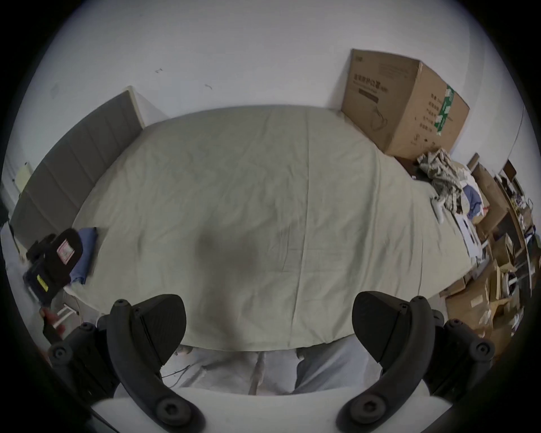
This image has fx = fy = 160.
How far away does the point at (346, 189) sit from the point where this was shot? around 42.1 centimetres
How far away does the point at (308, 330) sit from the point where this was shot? around 23.4 centimetres
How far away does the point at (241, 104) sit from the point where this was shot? around 88.8 centimetres
